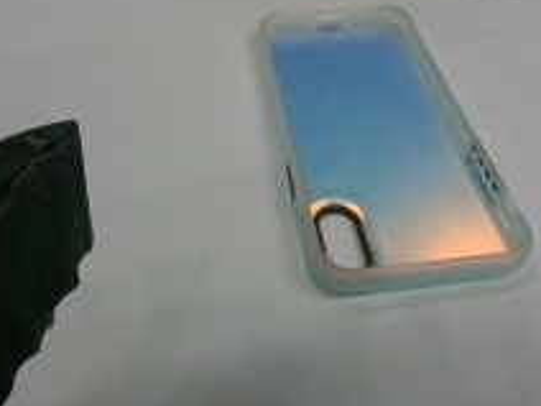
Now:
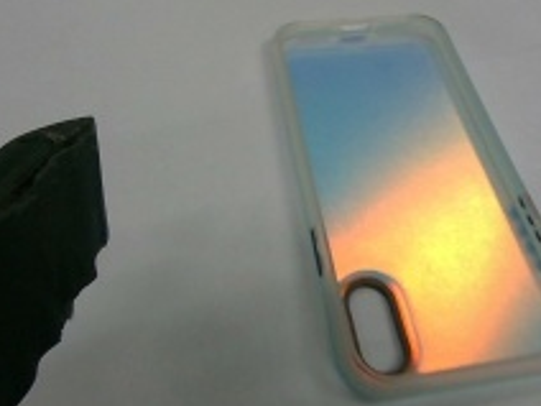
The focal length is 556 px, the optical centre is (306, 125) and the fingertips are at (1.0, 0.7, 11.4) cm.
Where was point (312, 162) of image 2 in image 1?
[291, 118]
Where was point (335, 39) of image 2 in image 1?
[314, 28]
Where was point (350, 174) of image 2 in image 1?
[323, 127]
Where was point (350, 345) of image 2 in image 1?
[319, 249]
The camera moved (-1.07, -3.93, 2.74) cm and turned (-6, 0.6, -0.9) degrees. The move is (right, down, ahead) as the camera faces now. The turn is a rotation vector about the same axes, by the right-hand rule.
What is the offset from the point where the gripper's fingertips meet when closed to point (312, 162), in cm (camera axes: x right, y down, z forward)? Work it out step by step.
Same point in image 1: (291, 118)
Lens distortion: small
With the camera's turn undone = (291, 118) rotated by (6, -0.6, 0.9) degrees = (286, 59)
Shift in y = 59 - 162 = -103 px
Pixels from centre = 59 - 125 = -66 px
Depth = (focal length * move down - pixels from centre * move ahead) / shift = (556 * (-3.93) - (-66) * 2.74) / (-103) = (-2185.08 - (-180.84)) / (-103) = -2004.24 / (-103) = 19.5 cm
Right of the camera = (x - centre x) * depth / focal length = (312 - 306) * 19.5 / 556 = 0.2 cm
Down from the camera = (y - centre y) * depth / focal length = (162 - 125) * 19.5 / 556 = 1.3 cm
Offset = (right, down, depth) - fingertips = (0.2, 1.3, 19.5) - (1.0, 0.7, 11.4) = (-0.8, 0.6, 8.1) cm
Between the fingers? no
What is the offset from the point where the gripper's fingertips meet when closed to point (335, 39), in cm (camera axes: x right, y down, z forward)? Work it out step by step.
Same point in image 1: (314, 28)
Lens distortion: small
With the camera's turn undone = (314, 28) rotated by (6, -0.6, 0.9) degrees = (310, -33)
Shift in y = -33 - 39 = -72 px
Pixels from centre = -33 - 125 = -158 px
Depth = (focal length * move down - pixels from centre * move ahead) / shift = (556 * (-3.93) - (-158) * 2.74) / (-72) = (-2185.08 - (-432.92)) / (-72) = -1752.16 / (-72) = 24.3 cm
Right of the camera = (x - centre x) * depth / focal length = (335 - 306) * 24.3 / 556 = 1.3 cm
Down from the camera = (y - centre y) * depth / focal length = (39 - 125) * 24.3 / 556 = -3.8 cm
Offset = (right, down, depth) - fingertips = (1.3, -3.8, 24.3) - (1.0, 0.7, 11.4) = (0.3, -4.5, 12.9) cm
Between the fingers? no
